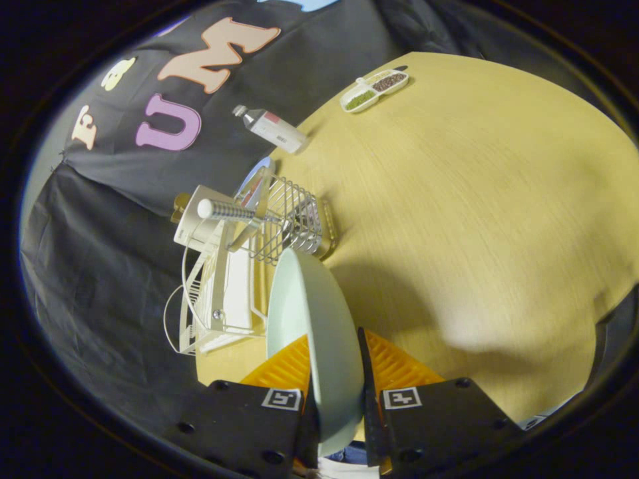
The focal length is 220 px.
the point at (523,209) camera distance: 10.4 cm
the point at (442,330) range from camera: 12.3 cm
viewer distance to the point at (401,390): 5.9 cm
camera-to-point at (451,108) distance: 18.0 cm
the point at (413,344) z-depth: 13.4 cm
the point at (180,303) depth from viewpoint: 77.5 cm
